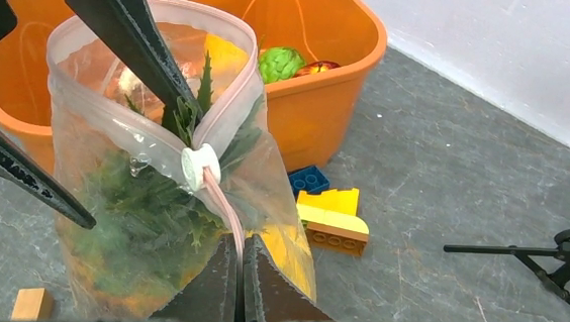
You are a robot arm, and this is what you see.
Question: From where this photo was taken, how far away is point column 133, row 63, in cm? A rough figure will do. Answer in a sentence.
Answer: Relative to the camera, point column 133, row 63 sits at a depth of 16 cm.

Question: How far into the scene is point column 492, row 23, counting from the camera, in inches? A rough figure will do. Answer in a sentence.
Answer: From where the picture was taken, point column 492, row 23 is about 25 in away.

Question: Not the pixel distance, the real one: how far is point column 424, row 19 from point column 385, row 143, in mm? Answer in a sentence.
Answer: The estimated distance from point column 385, row 143 to point column 424, row 19 is 248 mm.

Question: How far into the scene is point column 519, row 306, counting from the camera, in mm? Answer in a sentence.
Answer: The distance between the lens and point column 519, row 306 is 448 mm.

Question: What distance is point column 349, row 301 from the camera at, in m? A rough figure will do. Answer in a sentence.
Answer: The range from the camera to point column 349, row 301 is 0.43 m.

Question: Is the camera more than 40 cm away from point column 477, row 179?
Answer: Yes

